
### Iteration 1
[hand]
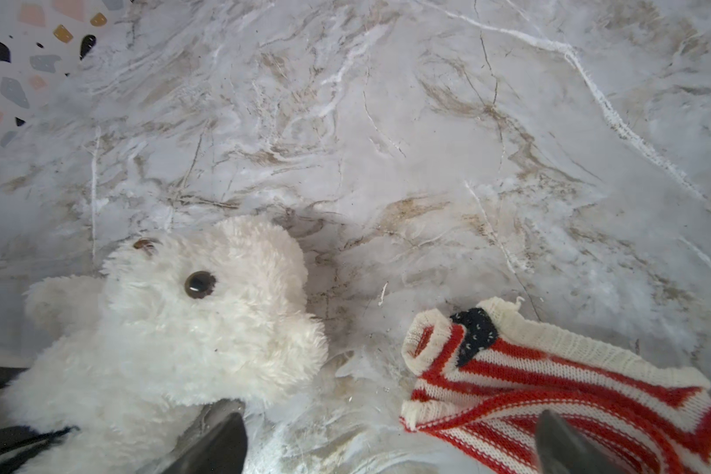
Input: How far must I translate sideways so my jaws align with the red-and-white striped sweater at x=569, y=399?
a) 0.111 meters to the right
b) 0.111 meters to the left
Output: a

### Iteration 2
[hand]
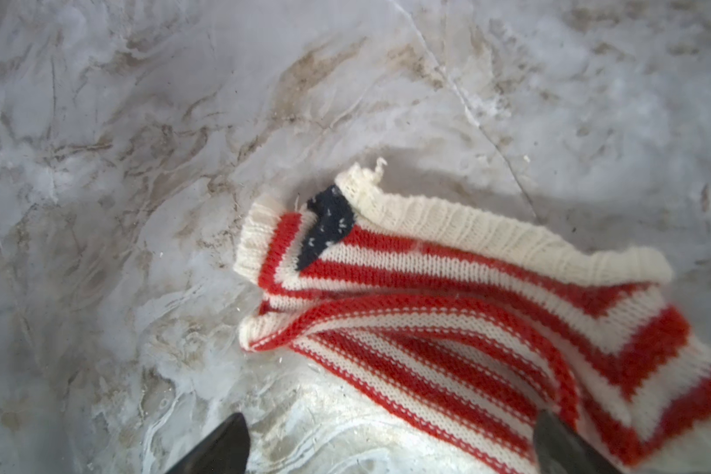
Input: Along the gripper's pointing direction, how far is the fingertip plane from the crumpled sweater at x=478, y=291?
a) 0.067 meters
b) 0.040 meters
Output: b
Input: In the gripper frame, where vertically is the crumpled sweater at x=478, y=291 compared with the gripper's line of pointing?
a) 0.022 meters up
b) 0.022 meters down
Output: a
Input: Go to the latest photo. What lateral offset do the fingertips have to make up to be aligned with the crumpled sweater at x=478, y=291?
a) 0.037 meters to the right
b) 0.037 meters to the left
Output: a
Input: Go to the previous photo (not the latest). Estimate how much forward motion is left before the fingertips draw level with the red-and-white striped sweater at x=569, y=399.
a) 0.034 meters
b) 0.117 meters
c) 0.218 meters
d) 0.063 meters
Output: d
